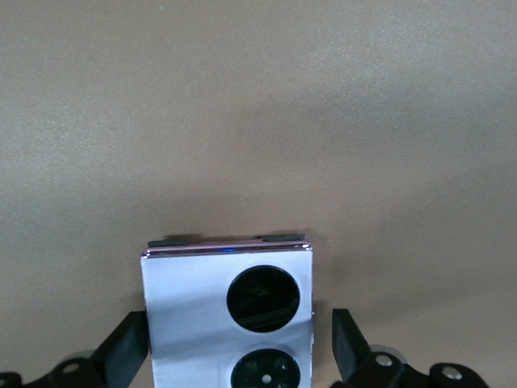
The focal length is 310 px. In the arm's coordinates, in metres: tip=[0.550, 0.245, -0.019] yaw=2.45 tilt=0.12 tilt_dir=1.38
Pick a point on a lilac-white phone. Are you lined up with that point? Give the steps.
Lilac-white phone: at (190, 311)
Spot straight below the gripper: (241, 315)
Error right in the image ≈ -0.022 m
Error up in the image ≈ 0.018 m
Image right, in the arm's axes = (cos(yaw), sin(yaw)) = (cos(2.45), sin(2.45)) = (-0.770, 0.638)
Image up, in the arm's axes = (-sin(yaw), cos(yaw)) = (-0.638, -0.770)
Move = error right × image right + error up × image up = -0.022 × (-0.770, 0.638) + 0.018 × (-0.638, -0.770) = (0.005, -0.028) m
New position = tip + move = (0.550, 0.245) + (0.005, -0.028) = (0.555, 0.217) m
Distance to move = √(0.005² + (-0.028)²) = 0.028 m
Lined up (within 0.02 m)? 0.028 ≥ 0.02, so no
